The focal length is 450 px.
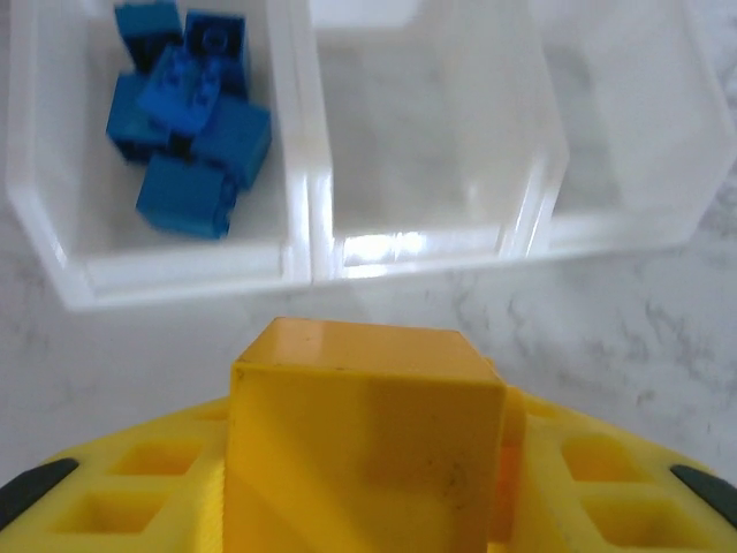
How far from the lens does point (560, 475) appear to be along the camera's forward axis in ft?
0.20

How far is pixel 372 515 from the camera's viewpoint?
2.65 inches

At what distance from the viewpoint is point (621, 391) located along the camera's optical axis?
28.9 centimetres

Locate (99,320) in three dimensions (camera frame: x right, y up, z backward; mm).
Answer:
(-147, -25, -246)

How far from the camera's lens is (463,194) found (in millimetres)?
300

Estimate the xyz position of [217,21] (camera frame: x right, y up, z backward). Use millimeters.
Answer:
(-84, 142, -251)

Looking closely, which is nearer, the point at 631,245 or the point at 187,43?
the point at 187,43

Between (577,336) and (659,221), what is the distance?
0.09 m

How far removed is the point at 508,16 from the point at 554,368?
0.21 metres

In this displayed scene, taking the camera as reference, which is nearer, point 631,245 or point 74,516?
point 74,516

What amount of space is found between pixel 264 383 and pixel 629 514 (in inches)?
2.01

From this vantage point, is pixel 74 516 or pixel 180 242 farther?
pixel 180 242

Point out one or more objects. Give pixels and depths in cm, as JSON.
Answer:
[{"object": "containers", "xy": [309, 247], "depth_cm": 22.5}, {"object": "yellow lego", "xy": [366, 432], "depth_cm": 6.6}]

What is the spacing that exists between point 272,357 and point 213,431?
0.02m

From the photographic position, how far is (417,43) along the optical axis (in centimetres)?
31.8

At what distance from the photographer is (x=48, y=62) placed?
0.20m

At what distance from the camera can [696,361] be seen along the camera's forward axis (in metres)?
0.30

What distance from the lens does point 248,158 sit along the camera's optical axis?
246 millimetres
